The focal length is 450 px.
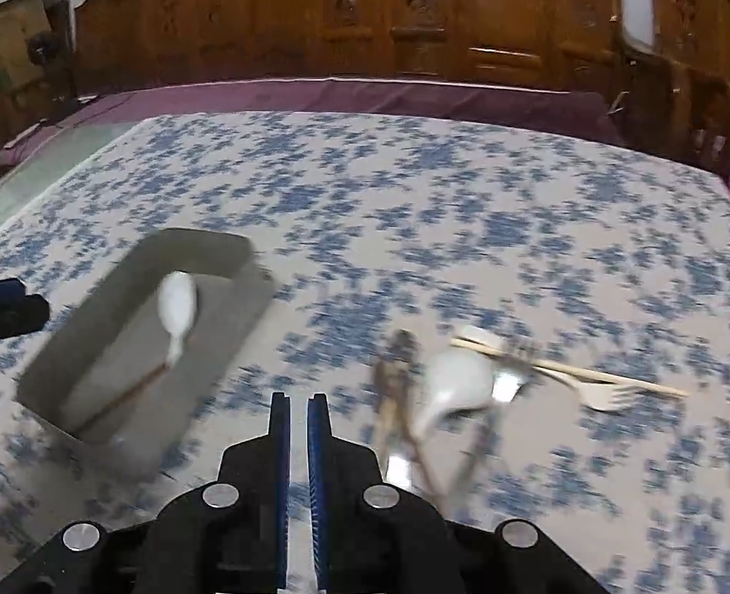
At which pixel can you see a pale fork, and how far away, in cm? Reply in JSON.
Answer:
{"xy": [604, 394], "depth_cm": 28.2}

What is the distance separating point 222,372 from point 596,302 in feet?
1.039

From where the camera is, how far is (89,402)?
0.297 metres

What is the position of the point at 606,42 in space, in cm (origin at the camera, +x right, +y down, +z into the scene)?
(69.9, -68.4, 95.0)

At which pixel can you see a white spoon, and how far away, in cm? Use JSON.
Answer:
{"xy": [178, 311], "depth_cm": 35.2}

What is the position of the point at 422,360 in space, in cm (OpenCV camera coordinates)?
(4.2, 4.6, 32.2)

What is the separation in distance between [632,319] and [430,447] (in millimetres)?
216

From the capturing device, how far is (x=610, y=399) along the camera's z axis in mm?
274

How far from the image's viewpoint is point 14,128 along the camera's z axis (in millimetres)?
1314

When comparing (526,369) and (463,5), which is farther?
(463,5)

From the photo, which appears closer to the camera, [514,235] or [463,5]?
[514,235]

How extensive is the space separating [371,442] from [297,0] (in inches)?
54.18

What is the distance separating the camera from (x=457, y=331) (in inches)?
13.46

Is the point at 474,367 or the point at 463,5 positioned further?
the point at 463,5

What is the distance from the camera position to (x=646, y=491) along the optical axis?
0.755ft

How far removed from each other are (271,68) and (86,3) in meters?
1.034

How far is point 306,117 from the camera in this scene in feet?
2.267

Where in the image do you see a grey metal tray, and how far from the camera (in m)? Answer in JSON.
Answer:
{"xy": [95, 347], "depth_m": 0.327}

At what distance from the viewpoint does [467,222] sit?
444 millimetres

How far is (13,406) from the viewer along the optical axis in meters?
0.293
